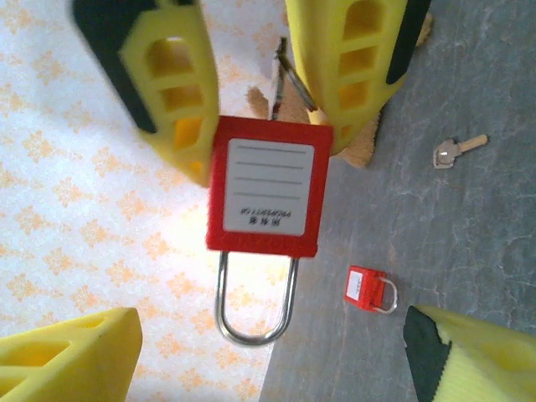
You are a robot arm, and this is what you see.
If the gripper shifted slightly right, as seen from its camera, would its distance to the key @ column 449, row 150 become smaller or larger?
Answer: Smaller.
Splitting the image with a vertical line between the teddy bear and the key @ column 449, row 150, is the key @ column 449, row 150 in the left or right part?
Answer: Right.
Which of the gripper's sides, left or right, faces the teddy bear from the wrist camera's view?
Answer: Right.
Which side of the photo is the red padlock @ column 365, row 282 on, right or left?
Answer: Right.
